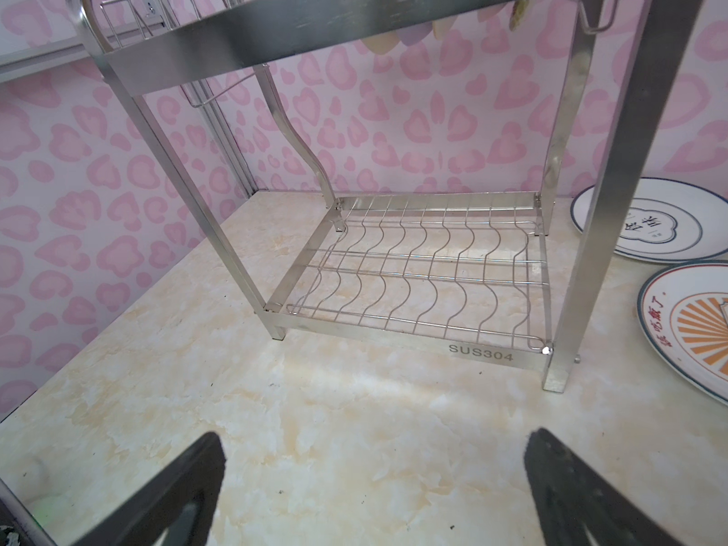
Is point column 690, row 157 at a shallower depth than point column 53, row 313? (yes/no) Yes
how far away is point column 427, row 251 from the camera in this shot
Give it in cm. Approx. 54.0 centimetres
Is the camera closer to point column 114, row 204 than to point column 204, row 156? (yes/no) Yes
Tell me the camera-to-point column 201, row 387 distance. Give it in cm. Approx. 45.8 centimetres
